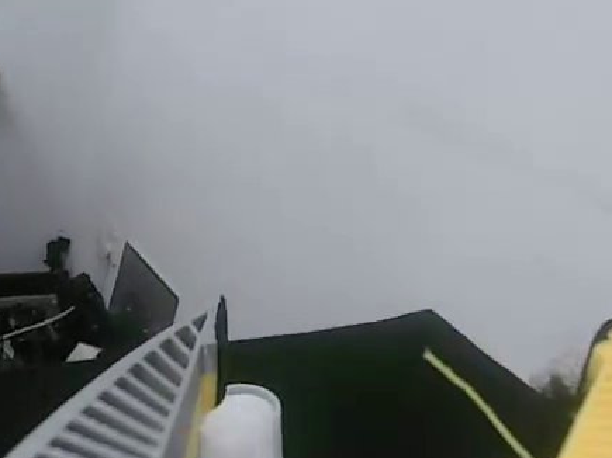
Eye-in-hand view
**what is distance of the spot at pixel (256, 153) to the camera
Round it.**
42 inches

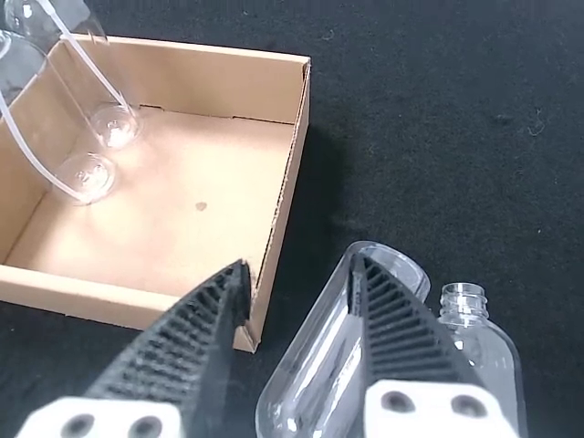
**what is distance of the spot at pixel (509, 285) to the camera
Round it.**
8 inches

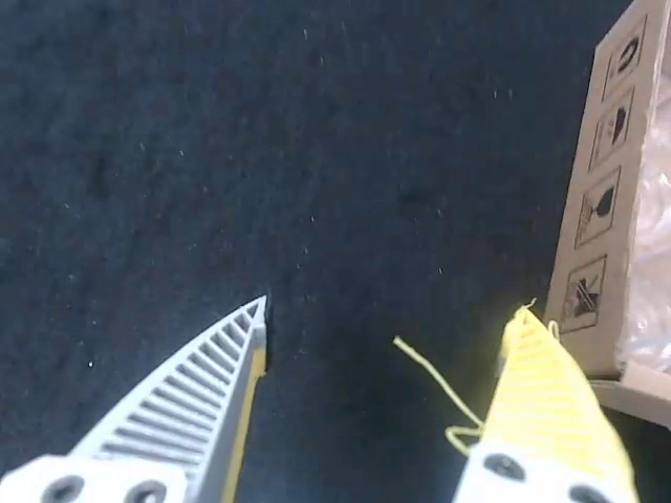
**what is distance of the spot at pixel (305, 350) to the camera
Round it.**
7 inches

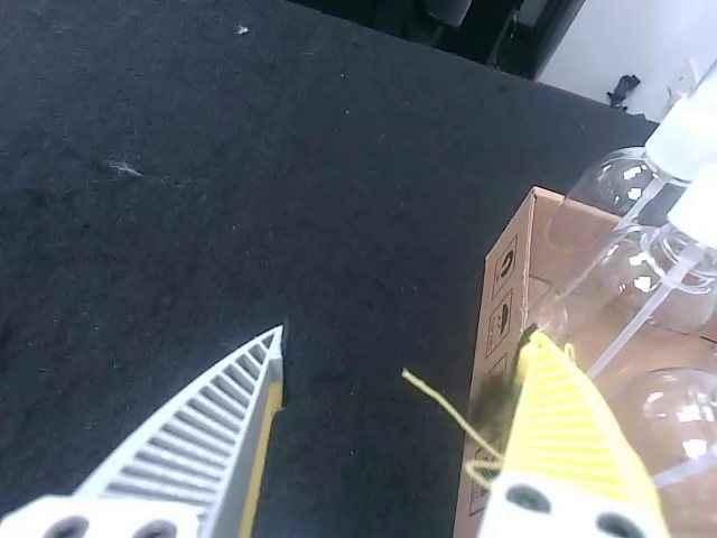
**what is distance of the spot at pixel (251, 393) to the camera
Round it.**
4 inches

